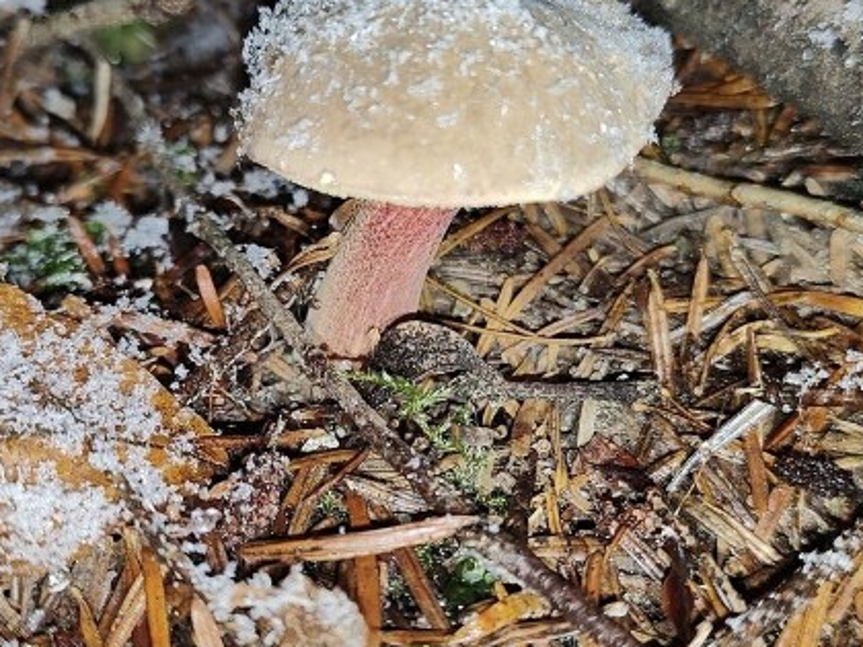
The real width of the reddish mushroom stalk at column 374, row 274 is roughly 1 cm.
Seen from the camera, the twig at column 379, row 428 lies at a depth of 11 cm.
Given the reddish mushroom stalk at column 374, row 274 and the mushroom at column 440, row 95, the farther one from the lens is the reddish mushroom stalk.
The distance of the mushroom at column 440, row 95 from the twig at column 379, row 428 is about 3 cm.
